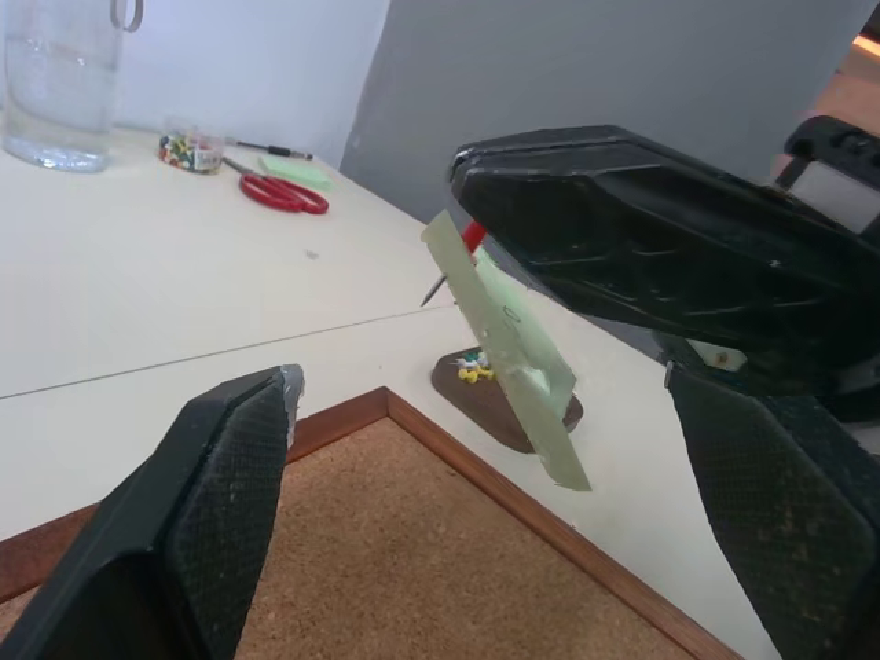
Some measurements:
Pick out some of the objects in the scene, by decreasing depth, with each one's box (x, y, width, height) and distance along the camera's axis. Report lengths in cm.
red scissors: [223, 157, 106, 57], 57.7 cm
clear glass pitcher: [3, 0, 140, 172], 41.0 cm
brown wooden coaster: [432, 346, 151, 108], 33.8 cm
cork board: [236, 418, 454, 242], 20.5 cm
red screwdriver: [419, 220, 68, 87], 10.3 cm

